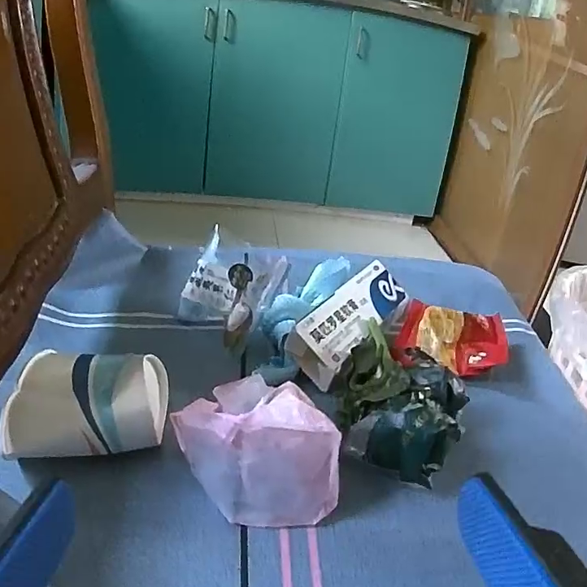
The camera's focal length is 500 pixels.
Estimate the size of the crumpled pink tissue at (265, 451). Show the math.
True size: about 8.6 cm
Edge pixels: (225, 384), (310, 525)
Apparent size = sqrt((310 - 225)^2 + (525 - 384)^2) = 165 px
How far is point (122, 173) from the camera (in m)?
1.586
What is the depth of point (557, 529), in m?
0.246
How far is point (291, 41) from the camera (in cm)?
136.3
